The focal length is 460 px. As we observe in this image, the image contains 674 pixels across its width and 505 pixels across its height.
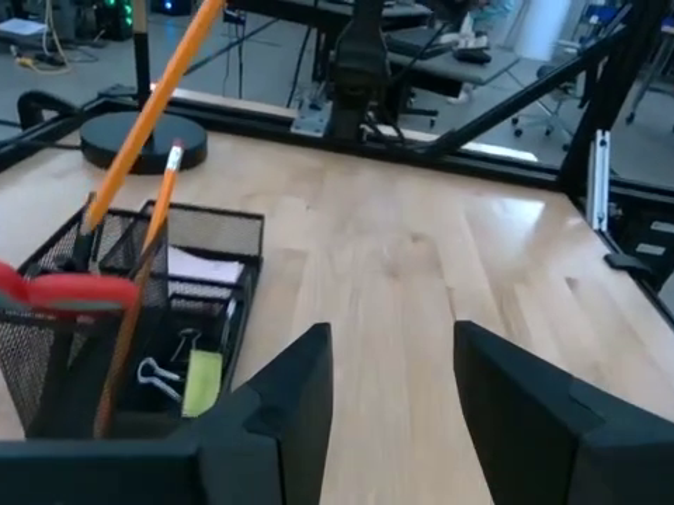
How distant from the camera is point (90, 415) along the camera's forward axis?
0.229 metres

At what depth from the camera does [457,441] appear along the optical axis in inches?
11.57

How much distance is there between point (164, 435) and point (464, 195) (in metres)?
0.502

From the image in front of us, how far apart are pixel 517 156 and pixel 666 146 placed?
3870 mm

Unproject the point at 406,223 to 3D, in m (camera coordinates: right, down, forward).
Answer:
(0.082, -0.034, 0.533)

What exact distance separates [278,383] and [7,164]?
554mm

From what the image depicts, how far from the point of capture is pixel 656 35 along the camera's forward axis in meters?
0.571

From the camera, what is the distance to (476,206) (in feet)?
1.969

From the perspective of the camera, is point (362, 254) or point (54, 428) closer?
point (54, 428)

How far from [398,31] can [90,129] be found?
91.9cm

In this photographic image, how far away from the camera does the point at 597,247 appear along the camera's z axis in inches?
22.05

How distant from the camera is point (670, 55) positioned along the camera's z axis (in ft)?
14.483

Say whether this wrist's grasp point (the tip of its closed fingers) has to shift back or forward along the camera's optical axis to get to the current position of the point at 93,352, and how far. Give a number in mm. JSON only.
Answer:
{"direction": "forward", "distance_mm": 110}

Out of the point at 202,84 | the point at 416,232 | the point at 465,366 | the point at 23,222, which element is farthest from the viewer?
the point at 202,84

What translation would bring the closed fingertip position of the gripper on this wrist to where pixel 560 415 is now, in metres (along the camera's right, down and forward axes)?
(0.018, 0.002, -0.048)

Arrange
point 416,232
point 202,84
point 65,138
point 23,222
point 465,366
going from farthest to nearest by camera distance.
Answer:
point 202,84
point 65,138
point 416,232
point 23,222
point 465,366

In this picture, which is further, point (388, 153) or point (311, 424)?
point (388, 153)

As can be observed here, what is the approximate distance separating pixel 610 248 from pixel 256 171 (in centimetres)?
45.9

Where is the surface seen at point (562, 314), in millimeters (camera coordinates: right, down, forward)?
(216, 60, 429)

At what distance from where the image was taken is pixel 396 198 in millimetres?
587

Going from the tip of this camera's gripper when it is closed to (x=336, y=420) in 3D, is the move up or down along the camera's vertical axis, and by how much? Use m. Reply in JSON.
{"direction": "down", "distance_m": 0.089}

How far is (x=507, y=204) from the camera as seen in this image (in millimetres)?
626

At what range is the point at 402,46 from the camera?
113.7 cm

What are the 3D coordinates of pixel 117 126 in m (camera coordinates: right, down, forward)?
(-0.273, -0.156, 0.571)

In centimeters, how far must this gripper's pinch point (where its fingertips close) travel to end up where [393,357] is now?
25.0

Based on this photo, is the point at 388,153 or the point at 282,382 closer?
the point at 282,382

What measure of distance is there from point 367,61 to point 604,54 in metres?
0.313
